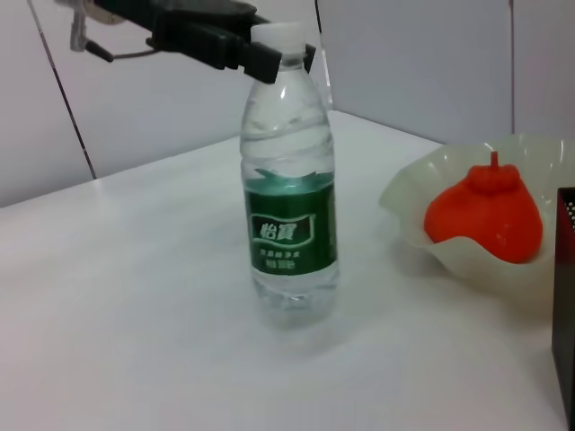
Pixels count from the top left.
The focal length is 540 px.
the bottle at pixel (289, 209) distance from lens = 34.1 cm
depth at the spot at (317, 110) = 33.5 cm
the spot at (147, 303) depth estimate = 47.1 cm
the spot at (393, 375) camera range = 34.3 cm
